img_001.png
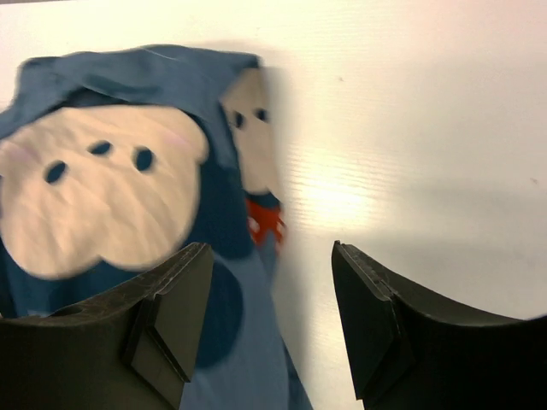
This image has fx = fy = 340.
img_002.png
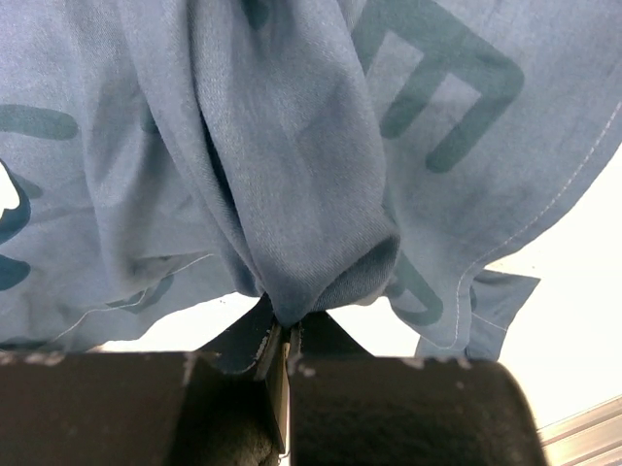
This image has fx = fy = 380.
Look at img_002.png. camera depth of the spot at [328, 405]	3.0 centimeters
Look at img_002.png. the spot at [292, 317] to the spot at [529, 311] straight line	27.9 centimeters
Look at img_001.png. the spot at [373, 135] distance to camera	29.8 centimeters
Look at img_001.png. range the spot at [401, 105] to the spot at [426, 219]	10.1 centimeters
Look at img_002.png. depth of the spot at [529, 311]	30.5 centimeters
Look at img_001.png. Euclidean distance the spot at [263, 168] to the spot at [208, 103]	7.4 centimeters
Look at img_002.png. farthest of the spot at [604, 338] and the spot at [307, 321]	the spot at [604, 338]
